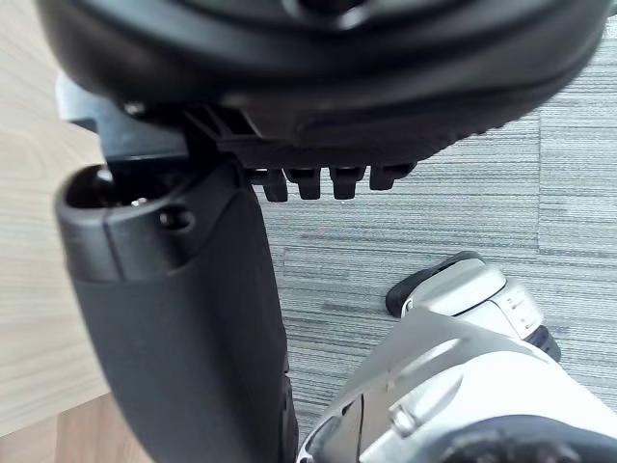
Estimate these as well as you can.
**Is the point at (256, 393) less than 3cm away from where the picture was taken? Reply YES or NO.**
NO

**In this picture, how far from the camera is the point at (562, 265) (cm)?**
51.3

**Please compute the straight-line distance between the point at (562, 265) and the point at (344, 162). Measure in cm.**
62.2

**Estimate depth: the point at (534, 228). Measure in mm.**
530

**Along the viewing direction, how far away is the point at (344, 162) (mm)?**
73

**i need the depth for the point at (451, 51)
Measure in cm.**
4.0

